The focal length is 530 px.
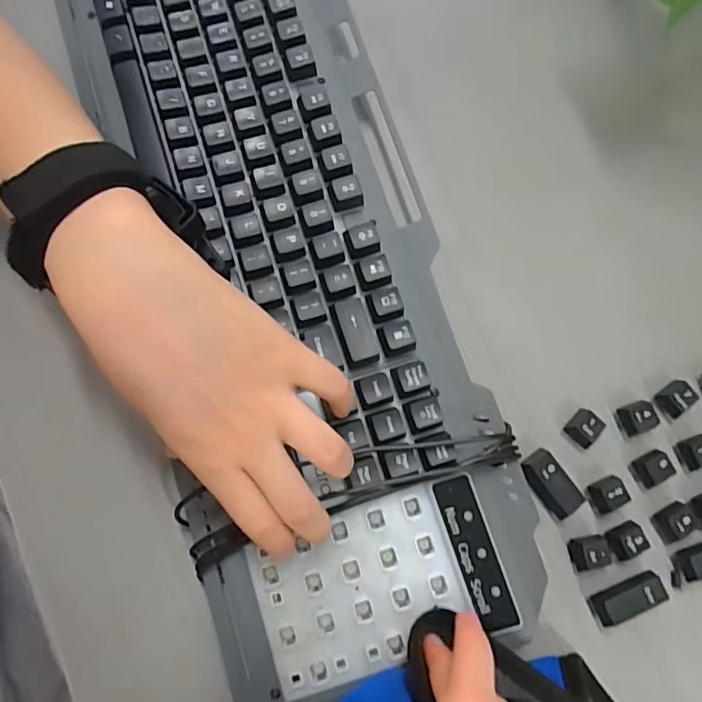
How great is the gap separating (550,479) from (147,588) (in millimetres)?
213

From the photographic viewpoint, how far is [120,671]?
0.815 ft

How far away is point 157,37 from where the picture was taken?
0.30m

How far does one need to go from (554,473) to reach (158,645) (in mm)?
218

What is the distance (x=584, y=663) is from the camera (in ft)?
0.87

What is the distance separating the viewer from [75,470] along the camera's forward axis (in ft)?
0.90

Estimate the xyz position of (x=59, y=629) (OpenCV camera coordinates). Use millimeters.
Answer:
(-145, 139, 253)

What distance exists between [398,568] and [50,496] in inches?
7.30

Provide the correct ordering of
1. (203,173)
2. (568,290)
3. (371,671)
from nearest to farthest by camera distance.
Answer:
(371,671) → (203,173) → (568,290)

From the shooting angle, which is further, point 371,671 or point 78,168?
point 371,671

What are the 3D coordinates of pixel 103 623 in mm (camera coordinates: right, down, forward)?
(-124, 136, 254)

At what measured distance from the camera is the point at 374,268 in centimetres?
28.1

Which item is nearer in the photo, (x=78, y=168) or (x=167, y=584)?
(x=78, y=168)

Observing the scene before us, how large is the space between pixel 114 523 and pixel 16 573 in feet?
0.28

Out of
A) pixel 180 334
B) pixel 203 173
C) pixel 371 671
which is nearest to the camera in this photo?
pixel 180 334

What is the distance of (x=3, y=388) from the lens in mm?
280

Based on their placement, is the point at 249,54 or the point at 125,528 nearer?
the point at 125,528

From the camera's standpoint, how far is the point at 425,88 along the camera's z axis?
18.41 inches

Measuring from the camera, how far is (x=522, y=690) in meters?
0.23

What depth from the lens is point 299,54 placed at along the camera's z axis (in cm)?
30.5

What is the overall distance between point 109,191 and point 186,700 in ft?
0.77

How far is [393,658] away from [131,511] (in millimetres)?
150

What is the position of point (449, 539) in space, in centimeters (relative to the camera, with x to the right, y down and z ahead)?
(4.7, 9.2, 26.0)
